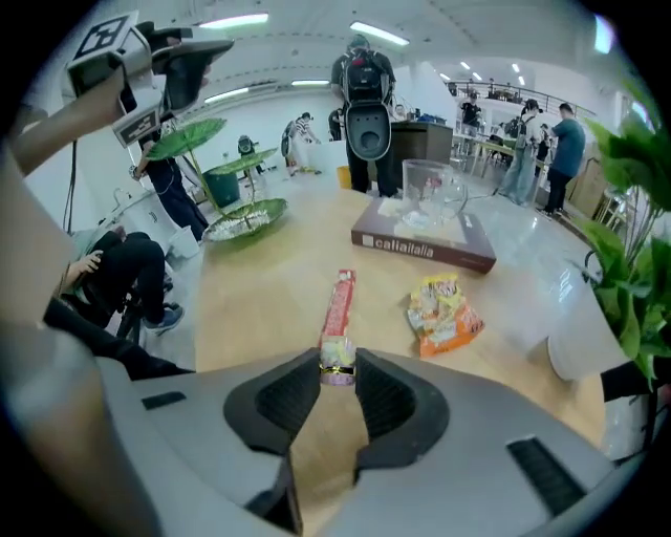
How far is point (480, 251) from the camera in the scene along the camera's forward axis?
20.1 centimetres

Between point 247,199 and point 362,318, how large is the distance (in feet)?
9.879

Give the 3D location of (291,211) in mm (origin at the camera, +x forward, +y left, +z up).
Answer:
(443, 136, 176)

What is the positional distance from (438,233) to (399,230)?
68 mm

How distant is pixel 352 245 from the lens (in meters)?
0.293

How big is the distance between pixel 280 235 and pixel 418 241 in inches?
11.36

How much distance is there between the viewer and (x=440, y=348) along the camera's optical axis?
12.9 centimetres

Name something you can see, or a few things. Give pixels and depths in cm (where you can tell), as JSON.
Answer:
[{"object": "potted plant", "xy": [629, 242]}, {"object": "book", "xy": [425, 244], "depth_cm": 23.1}, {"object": "white pot", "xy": [577, 347]}, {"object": "clear glass container", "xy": [432, 190]}, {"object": "red snack bar", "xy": [338, 305], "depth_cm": 18.7}, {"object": "orange snack packet", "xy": [446, 314], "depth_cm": 14.7}]

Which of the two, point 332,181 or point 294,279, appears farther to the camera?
point 332,181

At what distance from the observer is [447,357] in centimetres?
13.5

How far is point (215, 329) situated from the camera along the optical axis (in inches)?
7.56

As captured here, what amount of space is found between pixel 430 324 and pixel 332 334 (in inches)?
4.12

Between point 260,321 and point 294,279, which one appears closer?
point 260,321

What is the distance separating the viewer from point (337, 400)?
0.128m

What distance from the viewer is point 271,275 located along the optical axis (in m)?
0.262

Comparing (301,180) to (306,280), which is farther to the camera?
(301,180)

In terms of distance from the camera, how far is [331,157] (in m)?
2.776

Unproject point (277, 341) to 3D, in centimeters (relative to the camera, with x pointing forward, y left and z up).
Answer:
(17.7, 7.4, -8.6)
